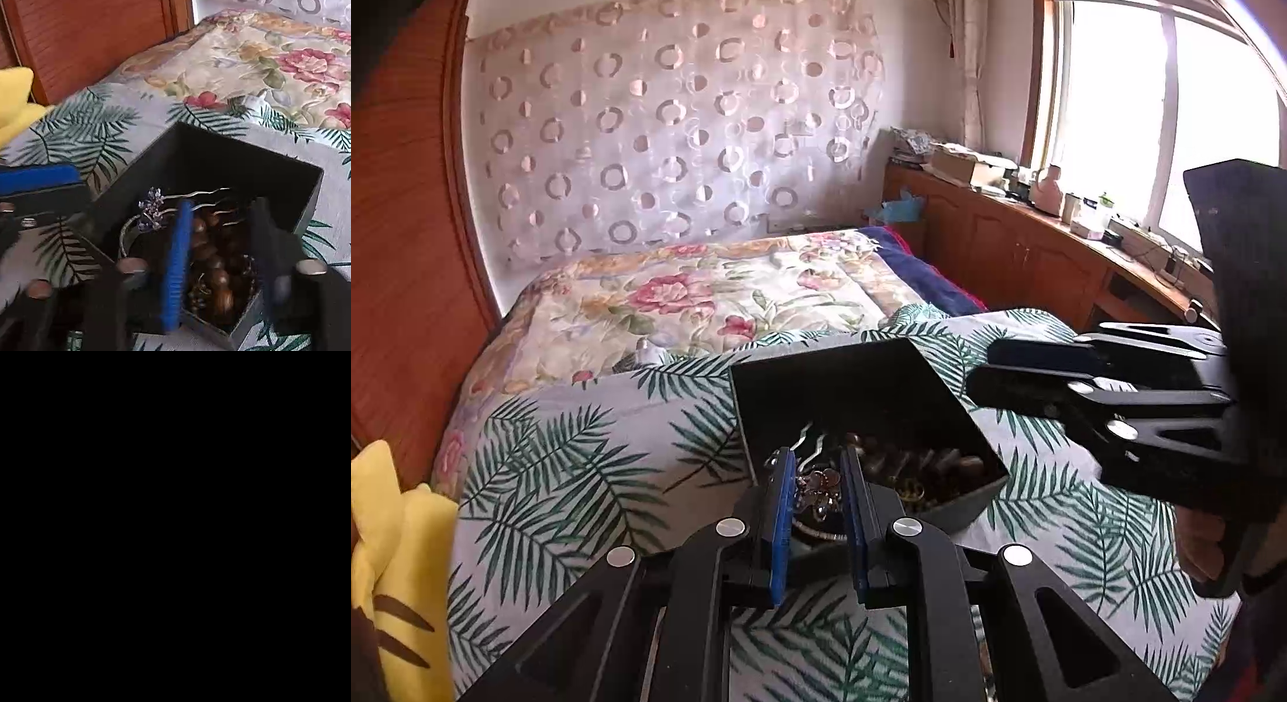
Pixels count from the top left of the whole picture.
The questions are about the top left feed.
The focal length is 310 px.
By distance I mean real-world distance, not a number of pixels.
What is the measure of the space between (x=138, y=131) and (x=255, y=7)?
1.97m

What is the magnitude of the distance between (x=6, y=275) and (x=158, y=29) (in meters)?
1.24

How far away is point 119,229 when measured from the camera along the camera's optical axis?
23.8cm

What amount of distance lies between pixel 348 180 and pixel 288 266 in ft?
0.69

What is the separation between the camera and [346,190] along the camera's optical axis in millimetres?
242

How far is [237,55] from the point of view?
40.75 inches

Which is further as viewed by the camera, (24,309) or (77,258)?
(77,258)

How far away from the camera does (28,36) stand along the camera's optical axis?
31.15 inches

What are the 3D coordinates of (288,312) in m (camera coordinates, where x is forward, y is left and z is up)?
(0.069, -0.027, -0.035)

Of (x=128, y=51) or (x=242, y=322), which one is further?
(x=128, y=51)

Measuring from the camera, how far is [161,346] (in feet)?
0.62

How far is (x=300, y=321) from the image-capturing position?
2.62 inches

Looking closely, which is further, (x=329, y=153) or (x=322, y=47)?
(x=322, y=47)

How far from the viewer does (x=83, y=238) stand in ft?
0.64

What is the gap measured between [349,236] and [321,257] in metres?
0.03

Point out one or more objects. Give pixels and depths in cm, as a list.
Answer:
- purple flower (153, 207): 23.3 cm
- black open box (223, 164): 24.4 cm

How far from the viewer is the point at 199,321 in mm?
147

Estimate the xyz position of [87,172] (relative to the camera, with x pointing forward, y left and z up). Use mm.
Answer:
(321, 93, 1)
